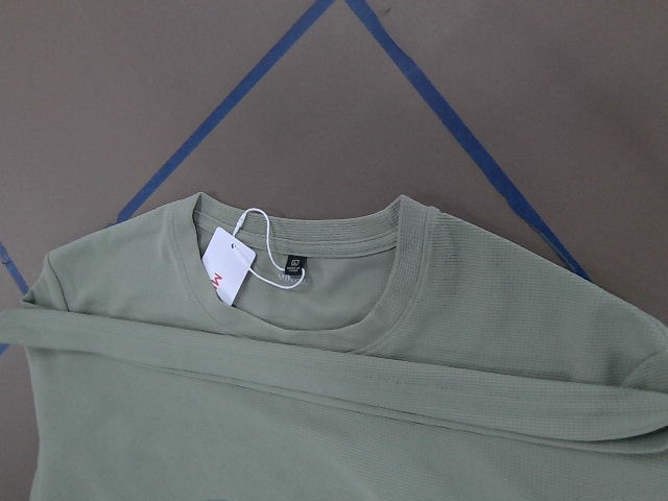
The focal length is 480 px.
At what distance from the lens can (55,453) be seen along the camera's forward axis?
0.45 metres

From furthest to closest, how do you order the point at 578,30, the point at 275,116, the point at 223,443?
the point at 223,443 > the point at 275,116 > the point at 578,30

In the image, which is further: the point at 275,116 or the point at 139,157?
the point at 139,157

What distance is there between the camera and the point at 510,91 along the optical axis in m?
0.29

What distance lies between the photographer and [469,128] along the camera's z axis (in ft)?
0.99

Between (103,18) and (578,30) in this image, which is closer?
(578,30)

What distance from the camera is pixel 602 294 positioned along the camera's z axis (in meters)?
0.28

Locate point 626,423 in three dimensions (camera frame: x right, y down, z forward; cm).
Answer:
(17.0, 10.2, 28.1)

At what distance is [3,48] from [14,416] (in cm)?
35.3

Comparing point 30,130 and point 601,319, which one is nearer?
point 601,319

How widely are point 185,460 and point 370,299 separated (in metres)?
0.21

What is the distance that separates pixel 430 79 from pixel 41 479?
1.650 ft

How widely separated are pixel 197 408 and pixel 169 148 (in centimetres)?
21.0

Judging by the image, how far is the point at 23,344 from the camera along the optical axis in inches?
18.01

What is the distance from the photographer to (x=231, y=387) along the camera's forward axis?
0.38m

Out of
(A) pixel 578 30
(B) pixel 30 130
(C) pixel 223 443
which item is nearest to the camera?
(A) pixel 578 30

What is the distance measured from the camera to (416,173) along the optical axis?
316mm

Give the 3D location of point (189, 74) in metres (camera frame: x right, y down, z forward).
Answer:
(-0.113, -0.135, 0.374)

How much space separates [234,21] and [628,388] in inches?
14.12

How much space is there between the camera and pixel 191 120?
1.234 feet

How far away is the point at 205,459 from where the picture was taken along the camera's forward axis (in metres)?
0.39

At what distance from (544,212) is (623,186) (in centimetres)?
4.4

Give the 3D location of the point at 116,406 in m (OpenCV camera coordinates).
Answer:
(-0.192, 0.138, 0.422)
